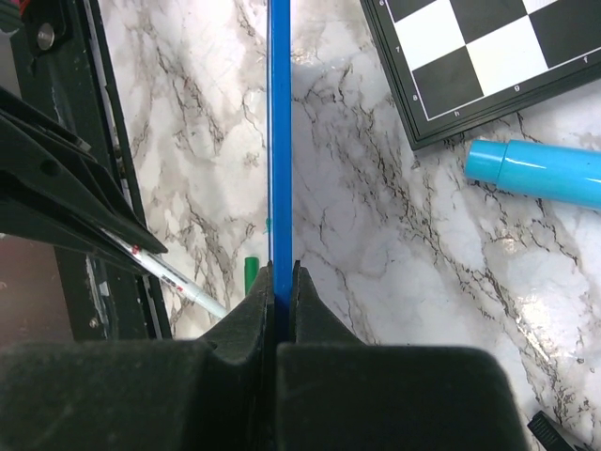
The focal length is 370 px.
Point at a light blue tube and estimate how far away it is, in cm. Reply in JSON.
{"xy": [564, 174], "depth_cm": 20.6}
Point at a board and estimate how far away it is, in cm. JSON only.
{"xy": [466, 63], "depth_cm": 23.2}
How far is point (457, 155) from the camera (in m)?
0.257
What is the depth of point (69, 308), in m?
0.445
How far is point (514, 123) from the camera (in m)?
0.241
